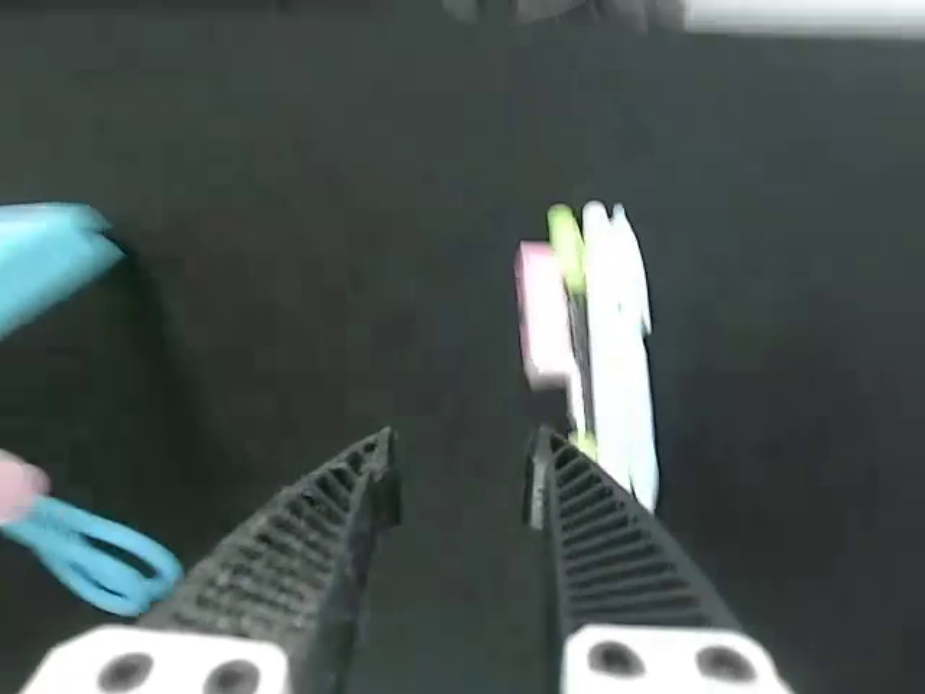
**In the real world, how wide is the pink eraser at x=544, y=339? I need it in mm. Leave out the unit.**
20

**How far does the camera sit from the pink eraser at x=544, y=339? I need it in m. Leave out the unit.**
0.280

